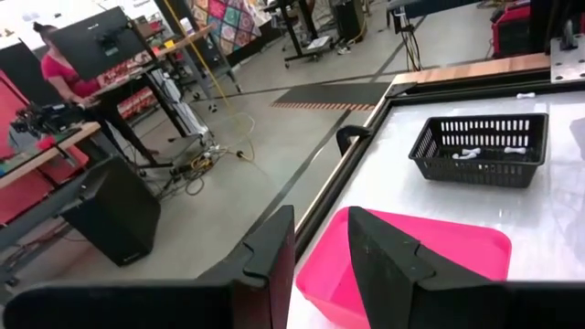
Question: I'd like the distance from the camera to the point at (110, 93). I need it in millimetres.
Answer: 2504 mm

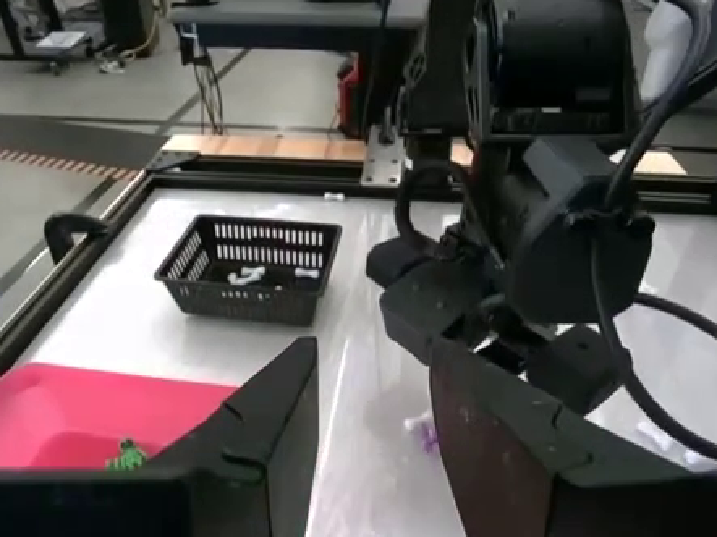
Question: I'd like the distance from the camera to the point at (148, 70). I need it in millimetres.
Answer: 3694 mm

